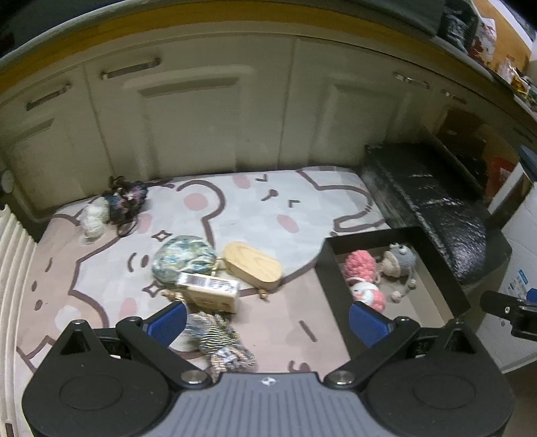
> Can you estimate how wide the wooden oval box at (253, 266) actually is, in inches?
1.9 inches.
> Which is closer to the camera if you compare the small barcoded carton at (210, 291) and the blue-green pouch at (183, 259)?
The small barcoded carton.
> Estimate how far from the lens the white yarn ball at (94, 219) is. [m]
0.370 meters.
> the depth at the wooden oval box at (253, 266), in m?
0.352 meters.
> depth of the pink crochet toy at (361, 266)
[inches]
13.0 inches.
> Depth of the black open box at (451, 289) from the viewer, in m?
0.323 meters.
